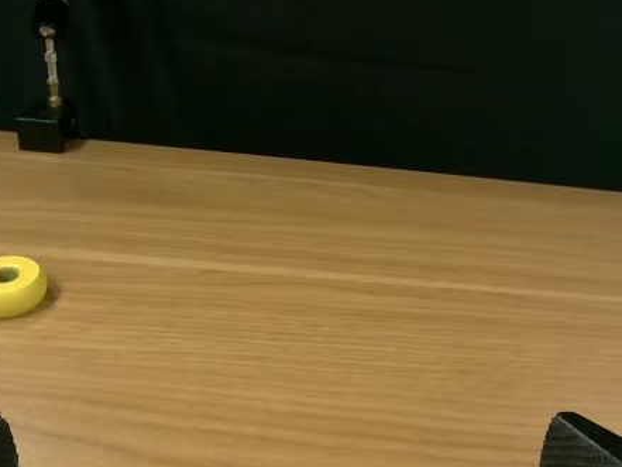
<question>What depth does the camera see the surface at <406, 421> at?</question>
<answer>12.1 inches</answer>
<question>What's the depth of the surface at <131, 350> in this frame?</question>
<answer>12.7 inches</answer>
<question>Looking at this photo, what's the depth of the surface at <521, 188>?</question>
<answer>25.0 inches</answer>
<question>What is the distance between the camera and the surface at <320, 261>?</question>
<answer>17.4 inches</answer>
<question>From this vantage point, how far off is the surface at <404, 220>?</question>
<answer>20.6 inches</answer>
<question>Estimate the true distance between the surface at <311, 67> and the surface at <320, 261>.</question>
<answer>12.9 inches</answer>
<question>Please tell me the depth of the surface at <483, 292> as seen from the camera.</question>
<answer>17.1 inches</answer>
